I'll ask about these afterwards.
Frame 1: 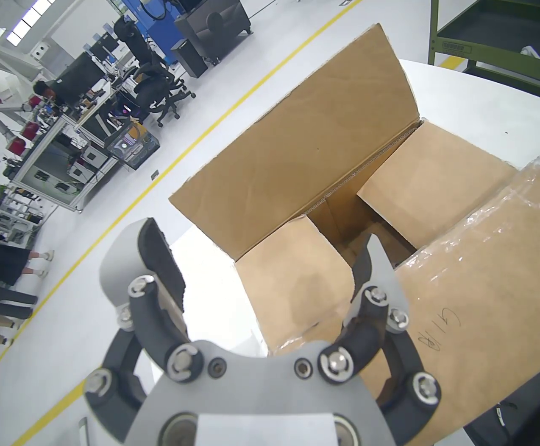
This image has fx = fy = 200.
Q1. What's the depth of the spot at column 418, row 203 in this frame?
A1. It's about 23.5 cm away.

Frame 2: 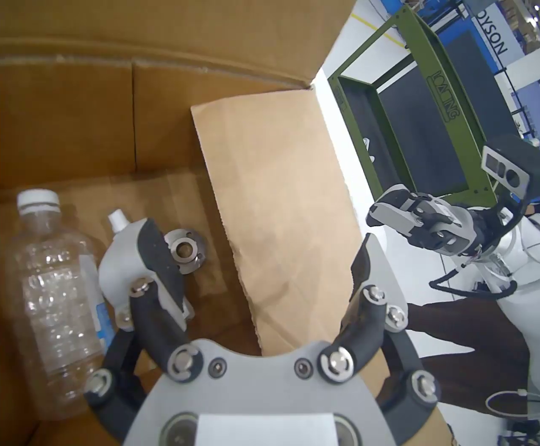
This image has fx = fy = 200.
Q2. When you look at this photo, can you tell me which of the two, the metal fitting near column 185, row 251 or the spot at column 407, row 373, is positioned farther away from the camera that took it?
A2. The metal fitting near column 185, row 251 is further.

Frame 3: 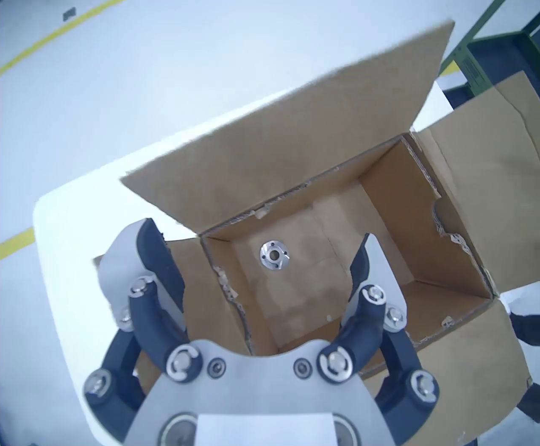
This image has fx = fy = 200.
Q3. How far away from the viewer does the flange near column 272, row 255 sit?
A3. The camera is 39.2 cm from the flange near column 272, row 255.

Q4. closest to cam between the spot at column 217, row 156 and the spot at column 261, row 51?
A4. The spot at column 217, row 156 is closest.

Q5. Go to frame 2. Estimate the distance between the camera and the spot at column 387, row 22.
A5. Close to 66.4 cm.

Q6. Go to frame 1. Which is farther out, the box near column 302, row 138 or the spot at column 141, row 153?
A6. The spot at column 141, row 153 is further.

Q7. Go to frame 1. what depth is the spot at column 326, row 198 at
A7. That's 27.9 cm.

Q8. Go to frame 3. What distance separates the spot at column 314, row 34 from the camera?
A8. Around 118.8 cm.

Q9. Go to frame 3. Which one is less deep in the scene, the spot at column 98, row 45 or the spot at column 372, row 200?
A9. The spot at column 372, row 200 sits closer.

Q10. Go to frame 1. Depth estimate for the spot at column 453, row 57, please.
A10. I'd say 121.7 cm.

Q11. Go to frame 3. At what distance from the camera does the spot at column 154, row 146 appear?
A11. Maybe 43.8 cm.

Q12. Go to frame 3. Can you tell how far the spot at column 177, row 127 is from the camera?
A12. Estimated at 111.8 cm.

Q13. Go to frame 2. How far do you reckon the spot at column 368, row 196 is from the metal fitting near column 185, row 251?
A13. 45.0 cm

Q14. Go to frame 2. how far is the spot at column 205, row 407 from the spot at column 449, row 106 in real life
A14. It comes to 90.2 cm.

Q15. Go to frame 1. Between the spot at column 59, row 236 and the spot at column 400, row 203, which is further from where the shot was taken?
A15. The spot at column 59, row 236 is more distant.

